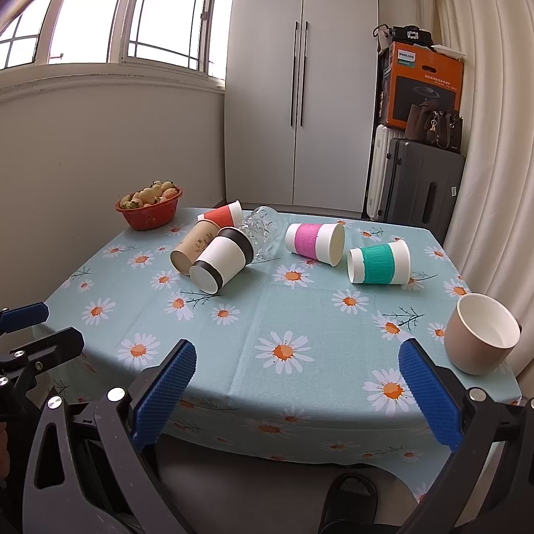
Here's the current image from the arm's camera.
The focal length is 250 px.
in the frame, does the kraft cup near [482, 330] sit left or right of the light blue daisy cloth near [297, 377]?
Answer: right
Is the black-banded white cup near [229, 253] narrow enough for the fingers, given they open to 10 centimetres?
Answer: yes
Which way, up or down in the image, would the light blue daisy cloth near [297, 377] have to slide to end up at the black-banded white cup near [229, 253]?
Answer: up
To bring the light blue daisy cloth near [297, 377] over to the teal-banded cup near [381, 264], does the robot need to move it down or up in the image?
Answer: up
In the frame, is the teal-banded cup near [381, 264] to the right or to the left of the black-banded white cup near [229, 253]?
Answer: right
